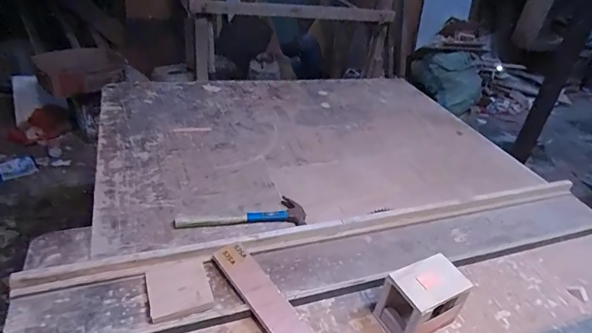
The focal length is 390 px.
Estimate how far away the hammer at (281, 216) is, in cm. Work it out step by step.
Edge pixels: (175, 218), (306, 214)
Physical size across the view ≈ 29.6 cm
Size in pixels = √((306 − 175)² + (218 − 214)²) = 131 px
Distance = focal length × physical size / size in pixels = 390 × 29.6 / 131 = 88.1 cm
